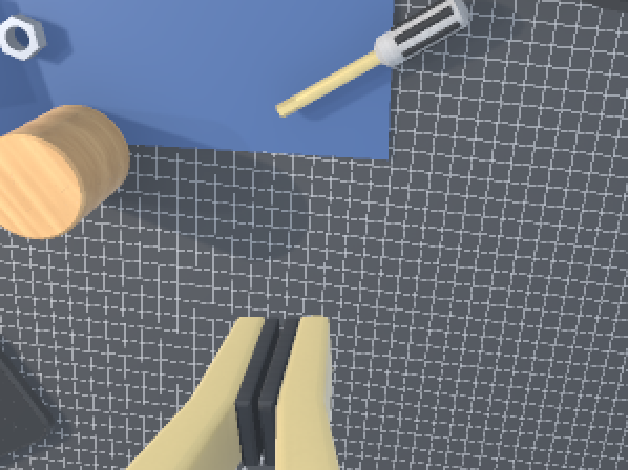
- viewer distance to the cylinder at (51,171) (centimetres): 35.3
- more distant of the screwdriver at (393,47) / point (366,311): point (366,311)
- nearer of point (24,347) and point (28,183): point (28,183)
